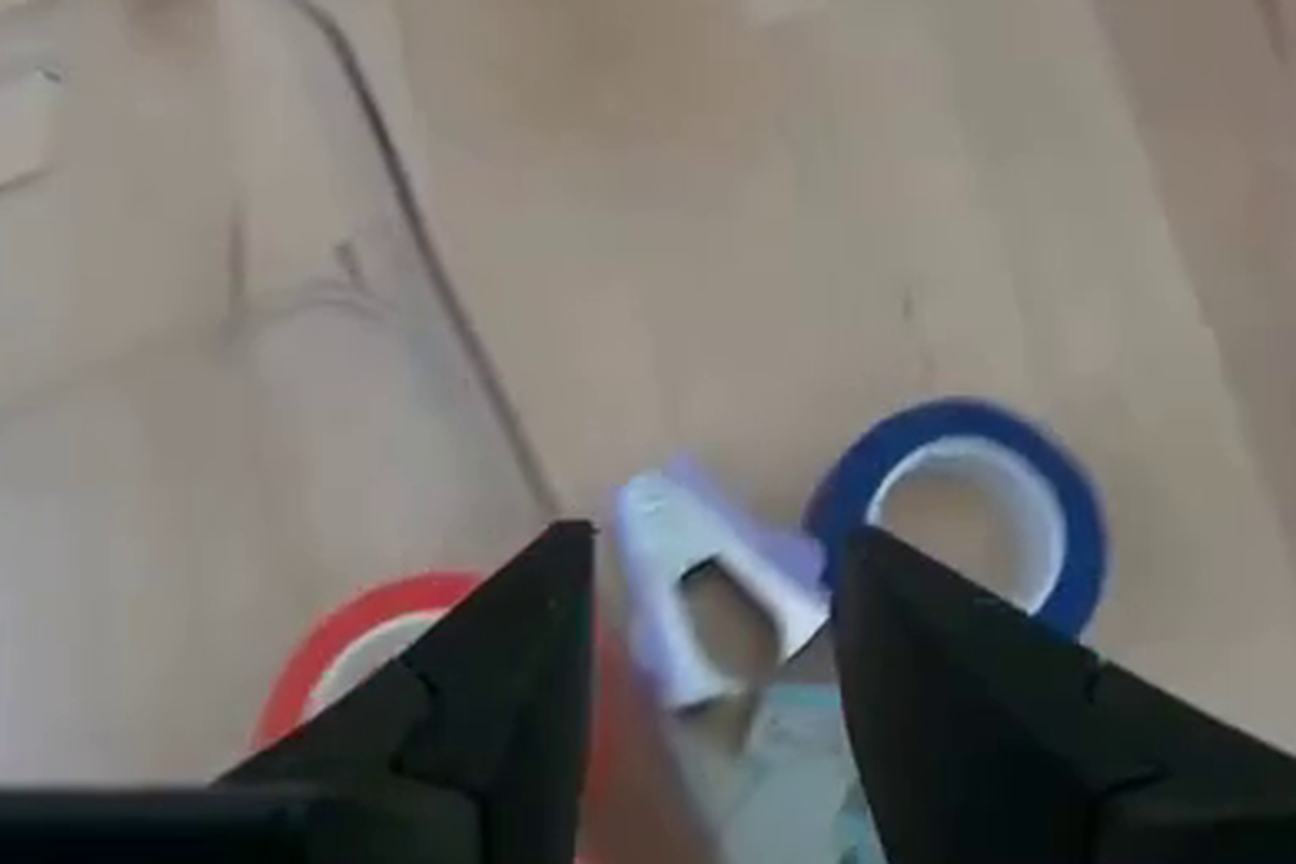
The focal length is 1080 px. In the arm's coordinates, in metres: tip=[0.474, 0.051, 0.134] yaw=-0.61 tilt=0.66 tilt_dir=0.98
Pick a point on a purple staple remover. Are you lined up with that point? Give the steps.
Purple staple remover: pixel (682, 530)
Going straight down, the gripper lands at: (681, 655)
Gap right in the image ≈ 0.001 m
Gap up in the image ≈ 0.027 m
Image right, in the arm's axes = (cos(yaw), sin(yaw)) = (cos(-0.61), sin(-0.61)) = (0.820, -0.573)
Image up, in the arm's axes = (-sin(yaw), cos(yaw)) = (0.573, 0.820)
Move = gap right · image right + gap up · image up = 0.001 · (0.820, -0.573) + 0.027 · (0.573, 0.820) = (0.016, 0.022) m
New position = tip + move = (0.474, 0.051) + (0.016, 0.022) = (0.490, 0.073) m
Length of the move = √(0.016² + 0.022²) = 0.027 m
Lined up (within 0.02 m)? 0.027 ≥ 0.02, so no
